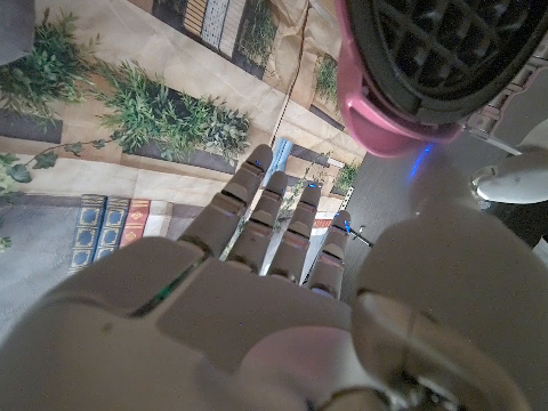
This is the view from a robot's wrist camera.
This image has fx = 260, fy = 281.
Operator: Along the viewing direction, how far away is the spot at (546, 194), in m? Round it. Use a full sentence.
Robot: From where the picture was taken, the spot at (546, 194) is about 0.19 m away.
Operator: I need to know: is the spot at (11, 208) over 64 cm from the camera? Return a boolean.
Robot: false
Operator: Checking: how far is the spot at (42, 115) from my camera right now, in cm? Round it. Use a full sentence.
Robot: The spot at (42, 115) has a depth from the camera of 35 cm.
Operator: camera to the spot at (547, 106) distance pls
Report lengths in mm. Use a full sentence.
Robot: The estimated depth of the spot at (547, 106) from the camera is 190 mm.
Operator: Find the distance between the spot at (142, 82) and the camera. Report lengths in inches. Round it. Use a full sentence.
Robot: Relative to the camera, the spot at (142, 82) sits at a depth of 16 in.
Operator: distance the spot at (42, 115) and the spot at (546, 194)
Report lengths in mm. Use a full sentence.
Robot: In the real scene, the spot at (42, 115) and the spot at (546, 194) are separated by 539 mm, point to point.
